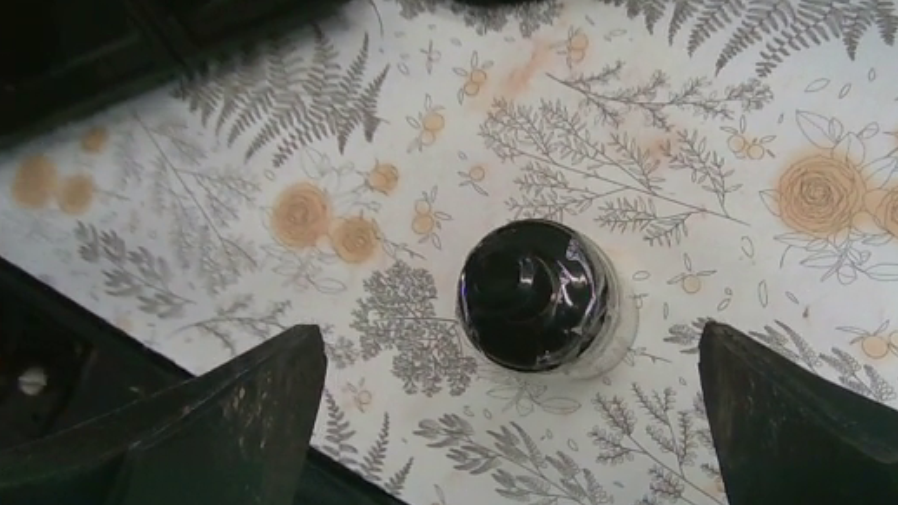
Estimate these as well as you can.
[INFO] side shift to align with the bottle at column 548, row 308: 1.2 cm to the right
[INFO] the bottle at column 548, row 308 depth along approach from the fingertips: 5.7 cm
